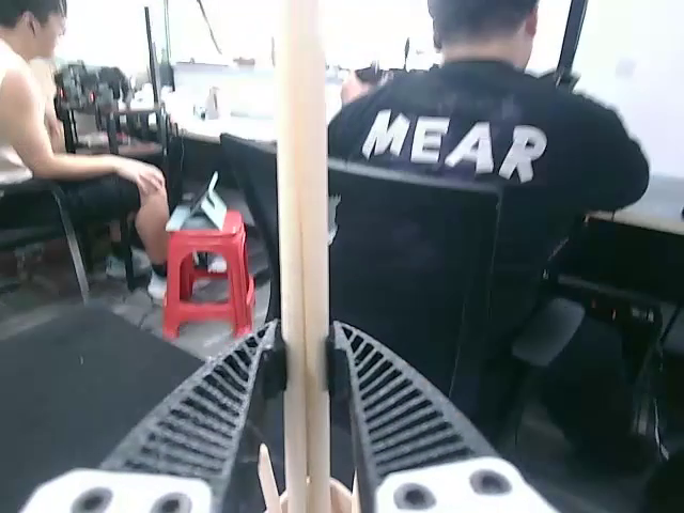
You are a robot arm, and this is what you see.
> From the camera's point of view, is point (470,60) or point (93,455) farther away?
point (470,60)
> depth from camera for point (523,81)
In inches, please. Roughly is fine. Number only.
26
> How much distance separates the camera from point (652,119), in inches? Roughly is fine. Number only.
60
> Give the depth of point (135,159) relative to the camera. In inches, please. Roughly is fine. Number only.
72
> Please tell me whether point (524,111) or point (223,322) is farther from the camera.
point (223,322)
